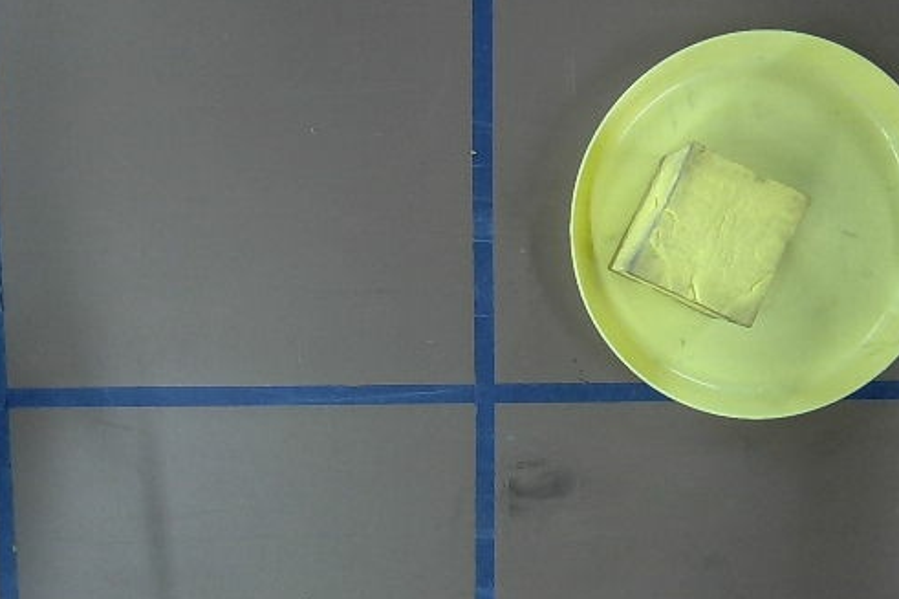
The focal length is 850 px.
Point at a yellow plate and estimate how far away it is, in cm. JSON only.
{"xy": [788, 103], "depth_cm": 41.6}
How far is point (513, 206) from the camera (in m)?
0.420
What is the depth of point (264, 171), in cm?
41.5
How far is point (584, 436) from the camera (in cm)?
43.2
